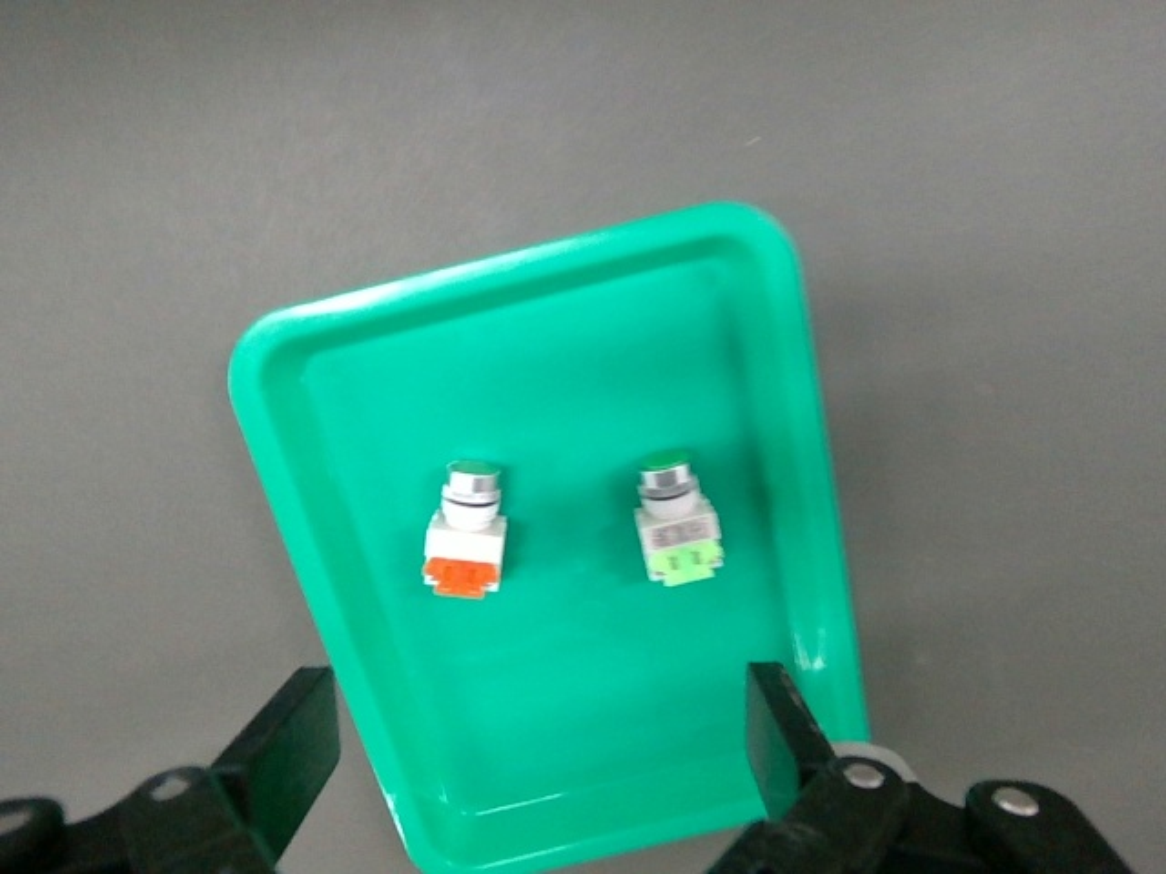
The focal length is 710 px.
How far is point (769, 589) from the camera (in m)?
0.390
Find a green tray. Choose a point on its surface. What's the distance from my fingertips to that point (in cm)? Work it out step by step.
Where the fingertips would meet: at (544, 711), depth ≈ 16.4 cm
Green tray: at (552, 723), depth ≈ 40.5 cm
Forward = object depth - fingertip depth = 40.5 - 16.4 = 24.1 cm
Right of the fingertips ≈ -1.0 cm
Down from the fingertips ≈ 9.8 cm
Distance = sqrt(forward^2 + right^2 + down^2) = sqrt(24.1^2 + (-1.0)^2 + 9.8^2) = 26.0 cm
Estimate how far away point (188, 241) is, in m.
0.326
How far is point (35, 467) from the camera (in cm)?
35.0
